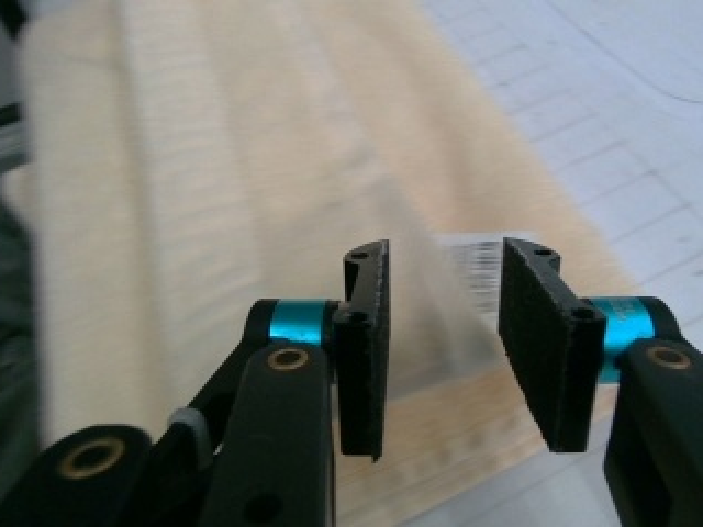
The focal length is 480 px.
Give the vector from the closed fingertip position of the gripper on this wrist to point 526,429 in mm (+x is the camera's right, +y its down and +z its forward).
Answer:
(35, 46, 34)

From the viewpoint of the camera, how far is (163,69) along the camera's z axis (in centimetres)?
27.2

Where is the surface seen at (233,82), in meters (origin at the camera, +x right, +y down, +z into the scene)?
(-0.061, -0.095, 0.256)

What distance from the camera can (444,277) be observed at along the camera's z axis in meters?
0.174

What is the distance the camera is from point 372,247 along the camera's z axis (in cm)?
11.5

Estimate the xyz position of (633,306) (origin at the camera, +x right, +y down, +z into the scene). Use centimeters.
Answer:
(4.8, 0.7, 7.7)

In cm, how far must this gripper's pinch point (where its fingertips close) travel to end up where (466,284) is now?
6.5

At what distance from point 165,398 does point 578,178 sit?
0.585 ft

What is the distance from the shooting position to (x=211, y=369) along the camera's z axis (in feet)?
0.577

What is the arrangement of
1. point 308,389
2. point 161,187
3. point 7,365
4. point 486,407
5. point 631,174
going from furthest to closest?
point 7,365, point 161,187, point 631,174, point 486,407, point 308,389

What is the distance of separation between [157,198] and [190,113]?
54 mm

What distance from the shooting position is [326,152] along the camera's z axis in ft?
0.719

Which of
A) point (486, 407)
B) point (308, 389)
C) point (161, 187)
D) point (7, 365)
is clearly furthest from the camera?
point (7, 365)

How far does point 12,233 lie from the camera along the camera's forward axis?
0.320 metres

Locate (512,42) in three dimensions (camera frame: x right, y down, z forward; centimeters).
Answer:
(8.2, -11.2, 23.4)

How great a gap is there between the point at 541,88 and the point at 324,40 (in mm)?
120

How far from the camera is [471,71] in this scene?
0.229 meters

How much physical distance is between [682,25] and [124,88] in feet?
0.952

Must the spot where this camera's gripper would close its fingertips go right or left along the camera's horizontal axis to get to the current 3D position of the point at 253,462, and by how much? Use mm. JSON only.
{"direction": "left", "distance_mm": 30}

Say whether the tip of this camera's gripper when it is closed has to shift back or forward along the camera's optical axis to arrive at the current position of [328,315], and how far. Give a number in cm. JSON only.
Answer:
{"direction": "back", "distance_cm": 2.9}

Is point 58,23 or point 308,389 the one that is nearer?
point 308,389

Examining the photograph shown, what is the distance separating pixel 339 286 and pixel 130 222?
0.335ft

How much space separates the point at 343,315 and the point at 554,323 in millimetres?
35

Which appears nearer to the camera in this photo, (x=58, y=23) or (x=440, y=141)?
(x=440, y=141)

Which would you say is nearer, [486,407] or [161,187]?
[486,407]

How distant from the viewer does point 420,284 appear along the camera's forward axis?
17.4 cm

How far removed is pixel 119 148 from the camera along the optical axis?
0.245 m
